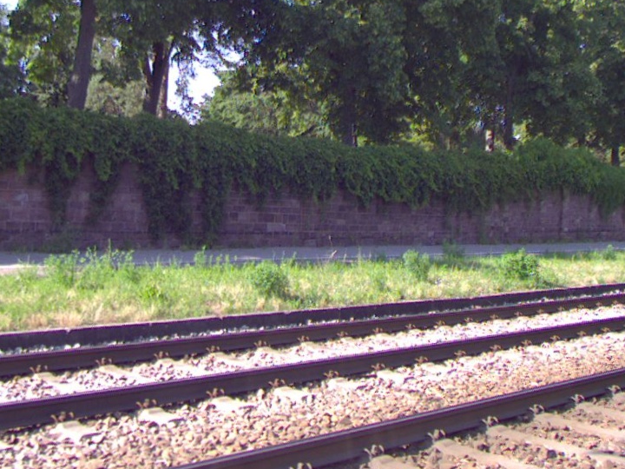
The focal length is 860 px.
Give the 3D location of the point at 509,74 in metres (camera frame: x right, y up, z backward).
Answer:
(8.70, 6.93, -40.14)

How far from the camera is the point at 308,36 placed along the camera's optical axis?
28000 mm

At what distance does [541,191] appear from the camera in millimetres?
31787

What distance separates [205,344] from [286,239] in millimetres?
13727

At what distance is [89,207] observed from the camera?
56.8 feet

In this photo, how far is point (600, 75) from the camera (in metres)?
47.4

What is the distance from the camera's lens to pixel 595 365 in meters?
8.92

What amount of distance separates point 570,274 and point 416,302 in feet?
18.3

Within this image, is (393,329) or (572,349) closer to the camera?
(572,349)

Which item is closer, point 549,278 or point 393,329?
point 393,329

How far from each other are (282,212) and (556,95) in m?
20.4

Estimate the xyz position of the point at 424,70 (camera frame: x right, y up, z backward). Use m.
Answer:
(3.92, 5.72, -31.91)

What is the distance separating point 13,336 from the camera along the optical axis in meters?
7.57

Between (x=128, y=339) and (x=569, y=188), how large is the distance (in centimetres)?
2786

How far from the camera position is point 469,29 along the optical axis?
3125 cm

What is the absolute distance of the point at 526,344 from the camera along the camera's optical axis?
9.72 meters

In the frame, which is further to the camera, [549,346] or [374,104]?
[374,104]

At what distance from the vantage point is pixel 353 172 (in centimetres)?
2349

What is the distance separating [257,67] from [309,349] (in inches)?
999

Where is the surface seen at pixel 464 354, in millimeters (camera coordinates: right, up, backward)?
(1448, -1126, -8761)

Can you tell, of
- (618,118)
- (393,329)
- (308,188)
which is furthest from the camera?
(618,118)

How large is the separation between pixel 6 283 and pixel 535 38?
106 feet

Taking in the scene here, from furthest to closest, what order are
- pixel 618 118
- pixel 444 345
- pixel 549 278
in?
pixel 618 118
pixel 549 278
pixel 444 345
